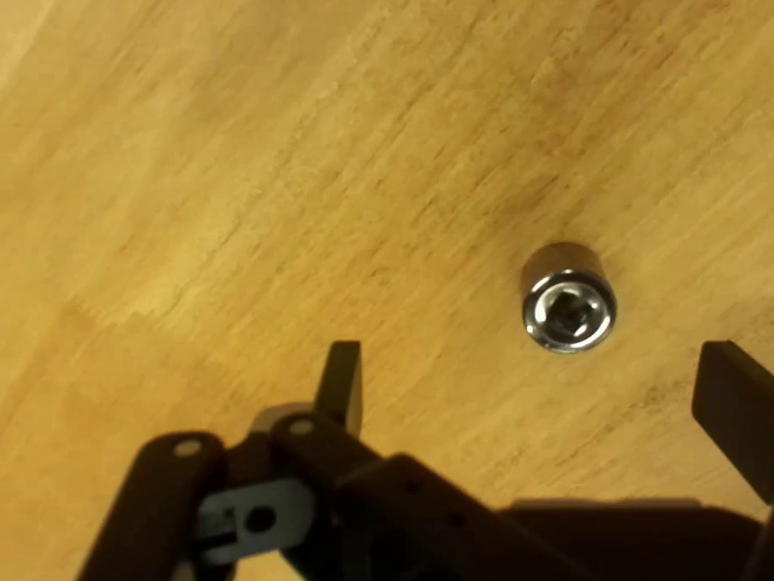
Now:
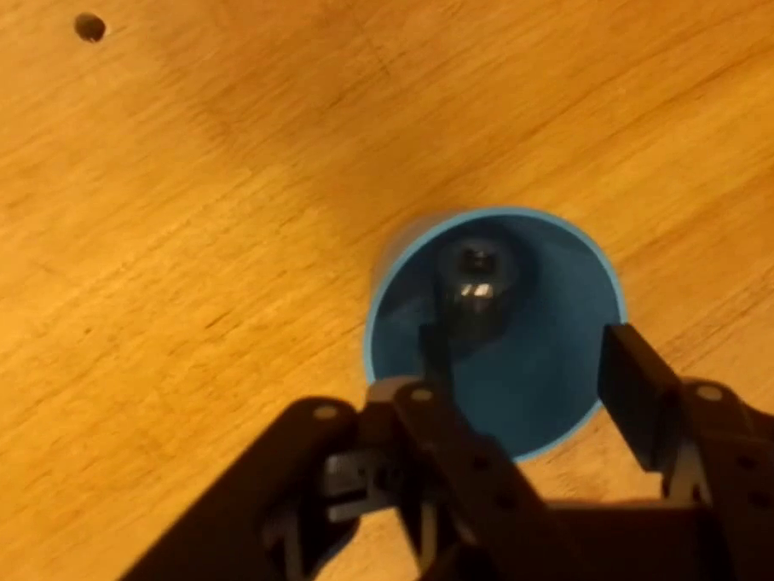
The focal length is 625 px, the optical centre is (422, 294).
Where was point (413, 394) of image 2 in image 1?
on the gripper
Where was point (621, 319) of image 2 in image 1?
moved
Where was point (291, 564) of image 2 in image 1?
on the gripper
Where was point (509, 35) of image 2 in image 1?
out of view
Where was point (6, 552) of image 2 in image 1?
[403, 308]
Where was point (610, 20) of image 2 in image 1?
out of view
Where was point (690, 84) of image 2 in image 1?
out of view
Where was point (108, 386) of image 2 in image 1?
[488, 61]
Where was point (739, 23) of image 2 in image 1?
out of view
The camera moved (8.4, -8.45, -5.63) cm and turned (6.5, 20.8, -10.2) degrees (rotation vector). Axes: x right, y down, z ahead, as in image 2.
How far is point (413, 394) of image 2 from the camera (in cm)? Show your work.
Same point in image 1: it moves with the camera, so can't triangulate
Estimated depth ≈ 12.4 cm
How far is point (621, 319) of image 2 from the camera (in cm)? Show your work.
Same point in image 1: it moved, so can't triangulate
Estimated depth ≈ 18.1 cm
